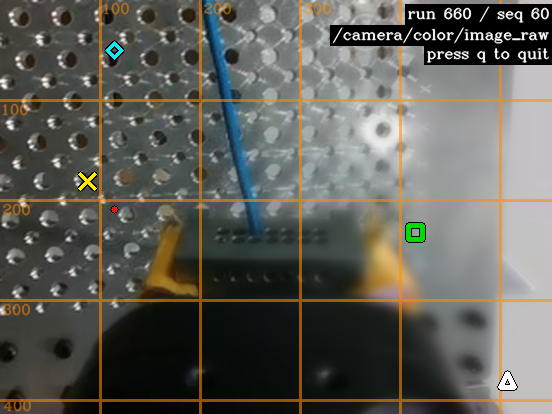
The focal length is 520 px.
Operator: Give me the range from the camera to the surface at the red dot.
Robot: 27.7 centimeters.
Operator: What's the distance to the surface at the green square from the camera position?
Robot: 30.1 centimeters.
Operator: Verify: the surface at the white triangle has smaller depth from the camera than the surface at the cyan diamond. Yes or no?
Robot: No.
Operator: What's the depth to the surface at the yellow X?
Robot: 27.3 centimeters.
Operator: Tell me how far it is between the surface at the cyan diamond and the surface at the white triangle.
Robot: 33.8 centimeters.
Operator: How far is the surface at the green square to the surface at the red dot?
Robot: 16.9 centimeters.
